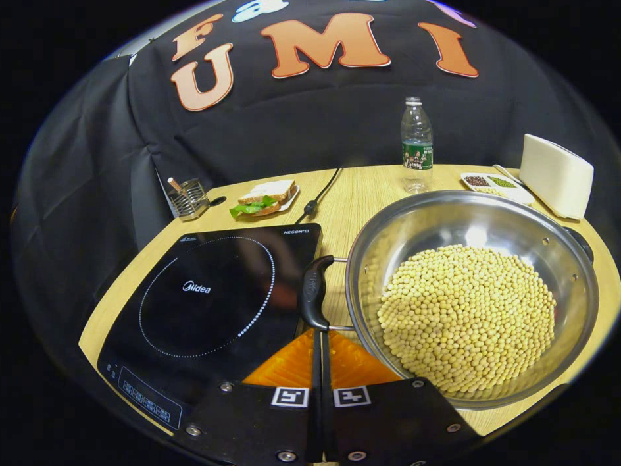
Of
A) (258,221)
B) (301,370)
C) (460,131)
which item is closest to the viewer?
(301,370)

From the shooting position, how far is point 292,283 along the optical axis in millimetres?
190

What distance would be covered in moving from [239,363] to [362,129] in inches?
25.49

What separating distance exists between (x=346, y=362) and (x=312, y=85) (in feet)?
2.21

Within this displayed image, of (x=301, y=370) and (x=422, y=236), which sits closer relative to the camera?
(x=301, y=370)

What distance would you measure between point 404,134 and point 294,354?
0.40 meters

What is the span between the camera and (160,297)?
19.8cm

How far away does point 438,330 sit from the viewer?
14.9 centimetres

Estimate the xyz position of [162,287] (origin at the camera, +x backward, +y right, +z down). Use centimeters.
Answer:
(-21.4, -19.2, 7.7)

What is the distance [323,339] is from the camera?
117mm

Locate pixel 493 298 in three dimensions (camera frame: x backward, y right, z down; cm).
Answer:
(-15.2, 19.9, 8.0)

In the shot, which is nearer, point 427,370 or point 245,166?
point 427,370

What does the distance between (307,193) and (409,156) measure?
0.766 feet

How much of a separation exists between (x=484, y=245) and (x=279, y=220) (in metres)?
0.34

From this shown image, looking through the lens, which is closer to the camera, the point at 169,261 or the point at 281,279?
the point at 281,279

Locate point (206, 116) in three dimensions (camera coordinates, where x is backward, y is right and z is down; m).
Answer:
(-0.559, -0.367, -0.460)

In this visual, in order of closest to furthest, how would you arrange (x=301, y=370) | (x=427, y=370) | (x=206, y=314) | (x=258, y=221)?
(x=301, y=370) < (x=427, y=370) < (x=206, y=314) < (x=258, y=221)

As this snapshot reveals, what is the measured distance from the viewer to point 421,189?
0.36 m

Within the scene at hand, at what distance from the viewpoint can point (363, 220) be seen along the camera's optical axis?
336 millimetres

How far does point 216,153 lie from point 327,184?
18.17 inches

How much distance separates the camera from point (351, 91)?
46.0cm

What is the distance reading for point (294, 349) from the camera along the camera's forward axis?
107mm

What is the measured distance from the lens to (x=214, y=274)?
0.22 metres
